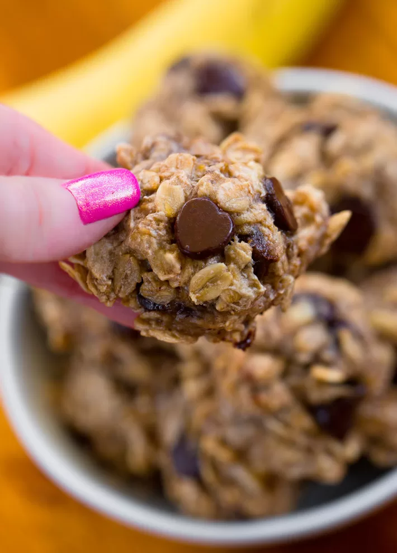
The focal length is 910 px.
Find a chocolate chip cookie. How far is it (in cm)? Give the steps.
Position in the image: (204, 241)
Endpoints: (77, 281), (345, 211)
Apparent size = sqrt((345 - 77)**2 + (281 - 211)**2) = 277 px
Physical size ~ 5.0 cm
Depth = focal length * physical size / apparent size = 910 * 5.0 / 277 = 16.4 cm
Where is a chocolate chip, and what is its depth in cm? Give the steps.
Position in the image: (202, 228)
Endpoints: (200, 258), (205, 198)
Apparent size = sqrt((205 - 200)**2 + (258 - 198)**2) = 60 px
Physical size ~ 1.1 cm
Depth = focal length * physical size / apparent size = 910 * 1.1 / 60 = 16.7 cm
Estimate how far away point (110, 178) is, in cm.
16.4
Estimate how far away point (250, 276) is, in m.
0.16
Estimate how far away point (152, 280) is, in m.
0.16
